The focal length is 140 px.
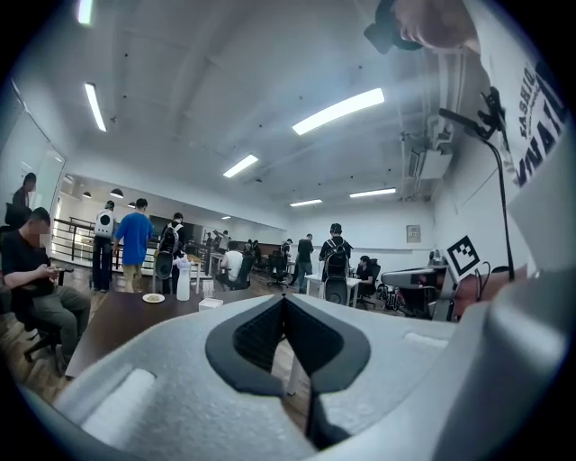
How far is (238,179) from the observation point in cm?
468.4

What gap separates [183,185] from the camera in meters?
3.314

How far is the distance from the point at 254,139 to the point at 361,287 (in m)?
4.367

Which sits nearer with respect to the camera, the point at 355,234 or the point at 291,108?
the point at 291,108

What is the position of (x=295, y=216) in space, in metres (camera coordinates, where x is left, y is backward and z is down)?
(-0.429, -6.359, -0.597)

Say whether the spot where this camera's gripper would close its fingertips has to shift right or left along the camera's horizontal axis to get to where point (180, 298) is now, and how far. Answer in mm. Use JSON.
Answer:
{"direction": "left", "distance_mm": 808}

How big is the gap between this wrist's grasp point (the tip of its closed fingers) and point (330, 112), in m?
2.016

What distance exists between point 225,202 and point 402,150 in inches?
193.32

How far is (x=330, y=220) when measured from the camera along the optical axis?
5363 mm

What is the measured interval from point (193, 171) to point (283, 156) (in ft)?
9.086

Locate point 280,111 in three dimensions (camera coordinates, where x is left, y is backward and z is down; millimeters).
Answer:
(120, -2155, -2299)

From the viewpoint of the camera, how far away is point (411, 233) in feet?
11.863

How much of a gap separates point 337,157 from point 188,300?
3.839 meters

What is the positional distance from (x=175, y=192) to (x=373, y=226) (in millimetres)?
6416

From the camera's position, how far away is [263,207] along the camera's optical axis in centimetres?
560.6

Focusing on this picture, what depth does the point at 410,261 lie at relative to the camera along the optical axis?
3515 millimetres

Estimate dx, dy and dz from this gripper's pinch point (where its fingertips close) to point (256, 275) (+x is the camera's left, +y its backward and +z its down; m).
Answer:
(1.367, -5.705, 1.999)

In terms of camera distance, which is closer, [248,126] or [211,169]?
[248,126]

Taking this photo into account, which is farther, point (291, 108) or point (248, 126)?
point (248, 126)

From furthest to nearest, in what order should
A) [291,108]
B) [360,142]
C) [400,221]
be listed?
1. [400,221]
2. [360,142]
3. [291,108]

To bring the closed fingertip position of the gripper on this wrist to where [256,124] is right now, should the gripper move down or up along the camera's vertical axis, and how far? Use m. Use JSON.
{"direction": "up", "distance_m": 2.339}

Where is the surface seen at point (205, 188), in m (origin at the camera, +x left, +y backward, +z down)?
(2.548, -3.831, -1.281)

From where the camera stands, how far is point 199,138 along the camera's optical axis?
281.9 cm

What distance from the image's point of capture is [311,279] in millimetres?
2437

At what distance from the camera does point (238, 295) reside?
1189mm

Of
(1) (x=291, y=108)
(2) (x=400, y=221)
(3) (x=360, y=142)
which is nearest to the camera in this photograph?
(1) (x=291, y=108)

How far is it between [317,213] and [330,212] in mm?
598
